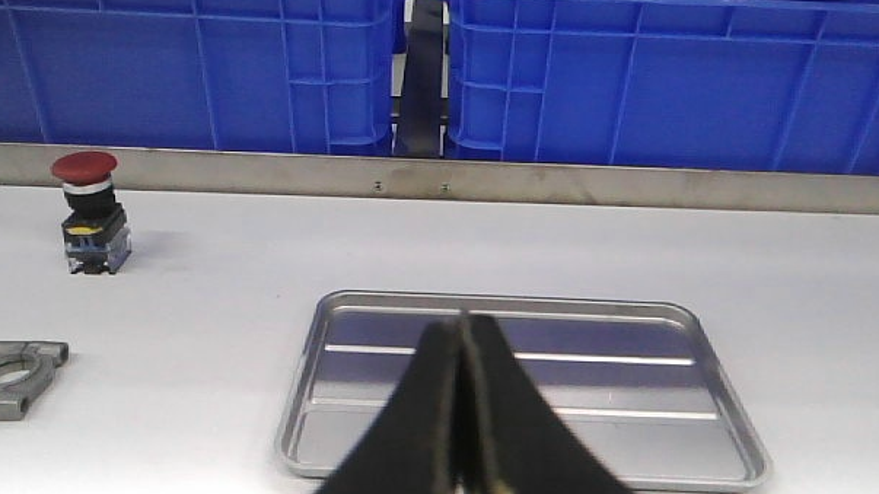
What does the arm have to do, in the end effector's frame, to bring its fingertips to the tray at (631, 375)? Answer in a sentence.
The fingertips will meet the tray at (631, 375) after a gripper-frame move of 100 millimeters to the right, 178 millimeters down and 247 millimeters forward.
